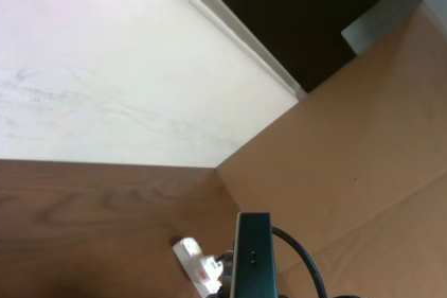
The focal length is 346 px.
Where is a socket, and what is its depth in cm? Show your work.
Location: (195, 261)
Edges: (186, 273), (214, 255)
Size in the image = sqrt((214 - 186)**2 + (273 - 255)**2) = 33 px
Real size ~ 7.0 cm
Depth = focal length * real size / size in the image = 346 * 7.0 / 33 = 73.4 cm
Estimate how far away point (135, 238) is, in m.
0.651
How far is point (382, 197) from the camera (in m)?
0.972
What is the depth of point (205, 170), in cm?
111.5
